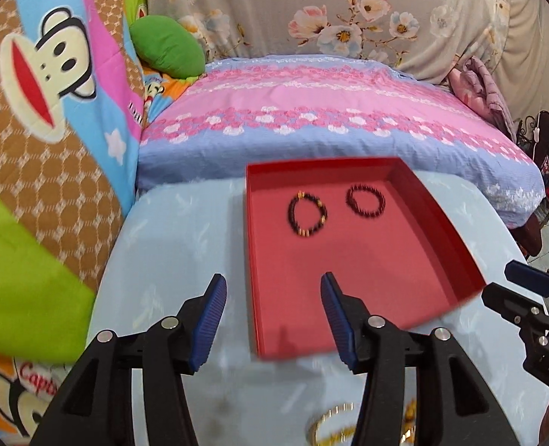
The surface at column 284, row 381 — depth? Report lengths in mm. Digits only. 172
Camera-to-surface at column 103, row 212 range? Report lengths in mm. Digits only. 255
which one is more distant the surface at column 223, row 316 or the surface at column 301, row 212 surface at column 301, row 212
Does the camera see the surface at column 208, row 322 at a greater distance than the surface at column 433, row 222? no
Distance of the surface at column 117, row 343 from the lens? Report lengths in mm. Digits only. 61
how far is it the surface at column 433, row 222 to the surface at column 284, row 381
Report lengths in mm. Digits only. 260
